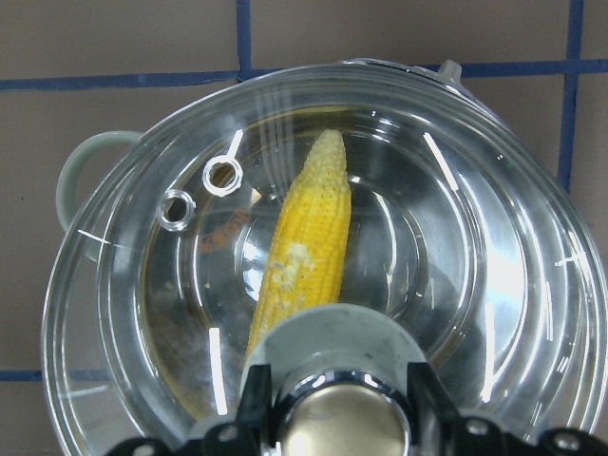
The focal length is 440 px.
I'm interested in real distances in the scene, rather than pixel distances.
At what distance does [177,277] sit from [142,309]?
30mm

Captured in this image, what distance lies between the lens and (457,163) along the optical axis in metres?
0.23

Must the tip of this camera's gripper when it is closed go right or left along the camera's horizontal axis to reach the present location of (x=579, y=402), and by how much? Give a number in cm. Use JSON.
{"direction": "right", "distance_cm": 11.4}

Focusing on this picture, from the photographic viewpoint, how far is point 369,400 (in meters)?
0.14

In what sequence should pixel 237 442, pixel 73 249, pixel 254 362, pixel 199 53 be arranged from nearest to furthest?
pixel 237 442 → pixel 254 362 → pixel 73 249 → pixel 199 53

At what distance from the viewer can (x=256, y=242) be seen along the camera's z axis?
287mm

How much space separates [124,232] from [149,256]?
0.072ft

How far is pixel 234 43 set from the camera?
0.33m

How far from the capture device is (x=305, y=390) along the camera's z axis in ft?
0.45

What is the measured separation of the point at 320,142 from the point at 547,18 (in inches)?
8.23

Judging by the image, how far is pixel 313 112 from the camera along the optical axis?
0.726 ft

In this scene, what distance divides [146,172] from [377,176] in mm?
134

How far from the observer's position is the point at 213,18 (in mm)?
324

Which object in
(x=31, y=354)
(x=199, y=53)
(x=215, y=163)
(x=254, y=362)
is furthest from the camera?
(x=31, y=354)

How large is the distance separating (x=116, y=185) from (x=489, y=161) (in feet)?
0.58

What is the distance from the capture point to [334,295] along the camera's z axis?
267 mm

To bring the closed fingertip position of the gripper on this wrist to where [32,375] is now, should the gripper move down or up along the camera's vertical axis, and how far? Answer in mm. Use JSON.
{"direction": "down", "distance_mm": 69}

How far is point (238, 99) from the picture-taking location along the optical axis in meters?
0.20

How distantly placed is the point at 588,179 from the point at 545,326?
0.17 meters

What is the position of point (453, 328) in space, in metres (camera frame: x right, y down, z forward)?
(0.093, 0.063, 0.278)

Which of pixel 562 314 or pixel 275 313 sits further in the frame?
pixel 275 313

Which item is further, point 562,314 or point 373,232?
point 373,232

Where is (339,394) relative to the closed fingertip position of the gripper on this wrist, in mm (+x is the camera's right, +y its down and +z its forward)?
(-1, -7, -25)

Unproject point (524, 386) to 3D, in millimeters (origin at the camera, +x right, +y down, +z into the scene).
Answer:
(111, 81, 224)

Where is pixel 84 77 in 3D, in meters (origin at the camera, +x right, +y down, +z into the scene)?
(-0.168, -0.114, 0.334)

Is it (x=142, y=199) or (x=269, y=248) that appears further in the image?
(x=269, y=248)

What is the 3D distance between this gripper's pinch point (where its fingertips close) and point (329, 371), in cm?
2.4
